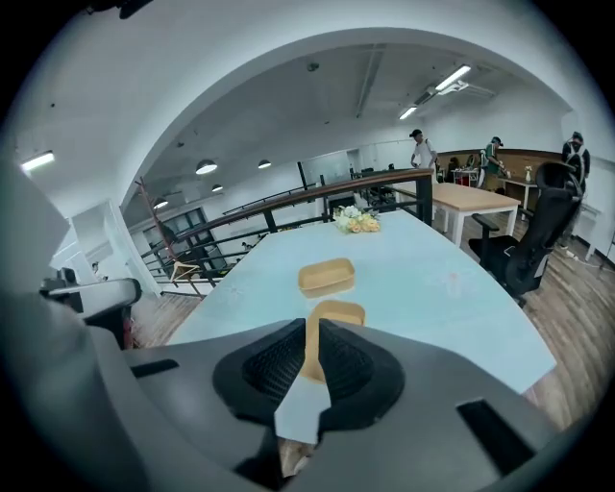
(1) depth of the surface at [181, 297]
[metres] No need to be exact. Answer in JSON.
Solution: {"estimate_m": 2.00}
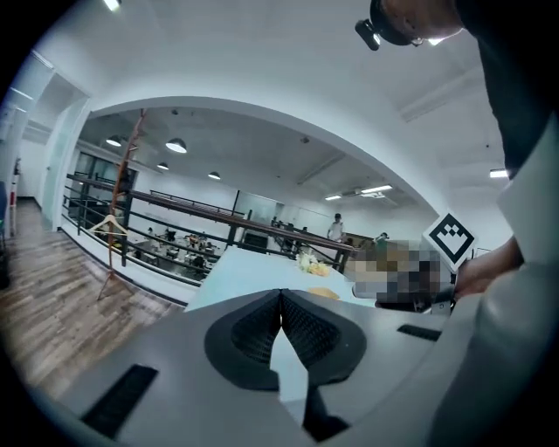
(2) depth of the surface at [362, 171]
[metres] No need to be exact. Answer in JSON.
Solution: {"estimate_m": 3.73}
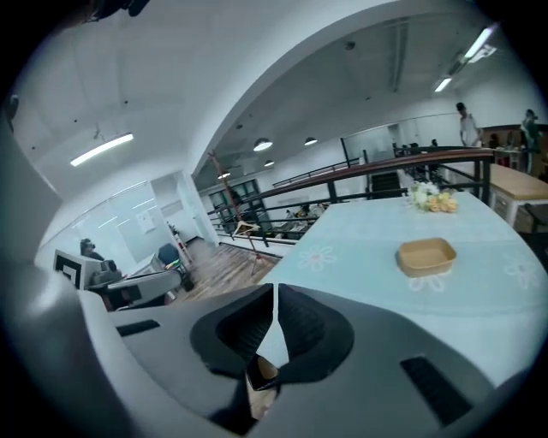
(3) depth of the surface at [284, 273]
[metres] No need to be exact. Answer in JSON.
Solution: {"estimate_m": 0.47}
